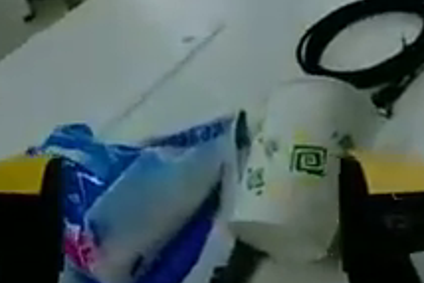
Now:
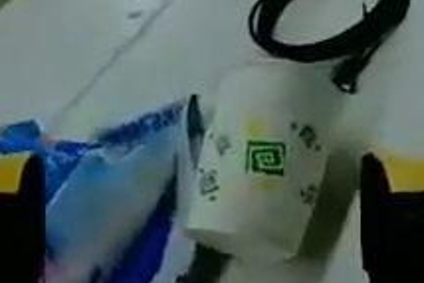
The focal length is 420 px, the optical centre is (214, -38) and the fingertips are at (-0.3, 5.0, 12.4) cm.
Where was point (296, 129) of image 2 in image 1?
[337, 137]
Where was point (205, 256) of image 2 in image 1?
[242, 251]
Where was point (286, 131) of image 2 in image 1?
[327, 138]
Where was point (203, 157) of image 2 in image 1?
[250, 159]
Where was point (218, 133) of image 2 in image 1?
[267, 138]
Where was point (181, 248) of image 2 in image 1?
[220, 243]
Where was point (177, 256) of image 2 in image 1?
[216, 250]
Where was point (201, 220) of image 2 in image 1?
[246, 213]
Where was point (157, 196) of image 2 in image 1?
[201, 199]
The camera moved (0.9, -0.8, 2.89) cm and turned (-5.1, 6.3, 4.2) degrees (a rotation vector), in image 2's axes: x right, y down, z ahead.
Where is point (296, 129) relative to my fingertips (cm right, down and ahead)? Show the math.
In image 1: (337, 137)
Lens distortion: too large to triangulate
Depth by eye ≈ 17.3 cm
Right of the camera ≈ 3.7 cm
Down from the camera ≈ 7.4 cm
Offset = (right, down, depth) − fingertips = (3.7, 7.4, 17.3) − (-0.3, 5.0, 12.4) = (4.0, 2.4, 4.9) cm
Between the fingers? no
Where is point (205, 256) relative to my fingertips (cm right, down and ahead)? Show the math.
In image 1: (242, 251)
Lens distortion: significant, but it mostly cancels in the depth
Without the rotation = (242, 251) rotated by (5.1, -6.3, -4.2) degrees = (214, 197)
Parallax in y = 197 − 256 = -59 px
Pixels from centre = 197 − (-38) = 235 px
Depth = (focal length × move down − pixels from centre × move ahead) ÷ parallax = (420 × (-0.8) − 235 × 2.89) ÷ (-59) = (-336 − 679.15) ÷ (-59) = -1015.15 ÷ (-59) = 17.2 cm
Right of the camera ≈ -0.5 cm
Down from the camera ≈ 14.7 cm
Offset = (right, down, depth) − fingertips = (-0.5, 14.7, 17.2) − (-0.3, 5.0, 12.4) = (-0.2, 9.7, 4.8) cm
Between the fingers? no
